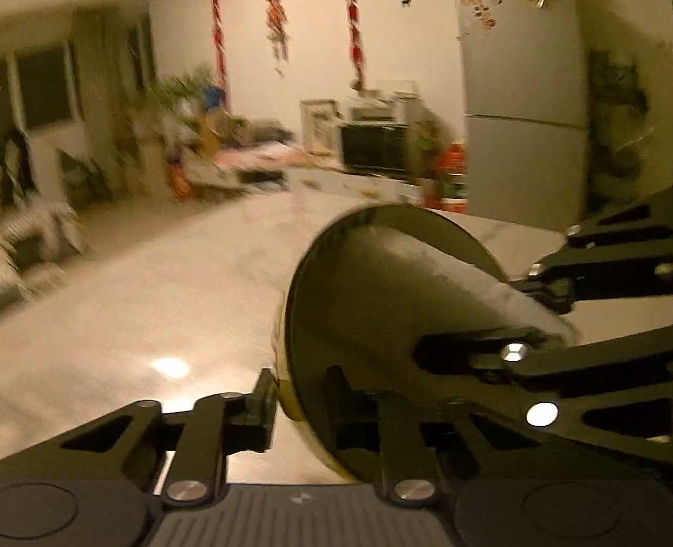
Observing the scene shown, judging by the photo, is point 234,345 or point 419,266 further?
point 234,345

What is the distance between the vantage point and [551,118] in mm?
1279

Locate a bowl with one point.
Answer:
(363, 321)

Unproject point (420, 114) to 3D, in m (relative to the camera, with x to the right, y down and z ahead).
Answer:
(0.476, -0.875, 2.005)

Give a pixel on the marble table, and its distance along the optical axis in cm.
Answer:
[128, 300], 29.5 cm

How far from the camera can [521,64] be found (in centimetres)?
125.2

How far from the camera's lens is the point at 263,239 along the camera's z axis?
391 millimetres

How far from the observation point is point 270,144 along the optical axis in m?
2.820

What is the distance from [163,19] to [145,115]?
1113mm

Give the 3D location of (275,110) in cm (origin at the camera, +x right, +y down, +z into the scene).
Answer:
(-43.5, -122.3, 271.4)

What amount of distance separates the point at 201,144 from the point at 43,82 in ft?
7.566

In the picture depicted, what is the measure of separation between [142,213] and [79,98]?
1.833 meters

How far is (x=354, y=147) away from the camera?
2094 mm

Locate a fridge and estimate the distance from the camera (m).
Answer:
[520, 96], 1.308 m

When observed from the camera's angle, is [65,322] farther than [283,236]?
No

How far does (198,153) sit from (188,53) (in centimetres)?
101.8

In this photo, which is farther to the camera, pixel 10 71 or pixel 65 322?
pixel 10 71

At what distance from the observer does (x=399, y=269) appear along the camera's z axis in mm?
127

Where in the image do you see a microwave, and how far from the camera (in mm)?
(374, 148), 2032 mm

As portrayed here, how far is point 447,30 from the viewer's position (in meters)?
1.790

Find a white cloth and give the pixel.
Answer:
(442, 269)

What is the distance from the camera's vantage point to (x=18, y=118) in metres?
2.840
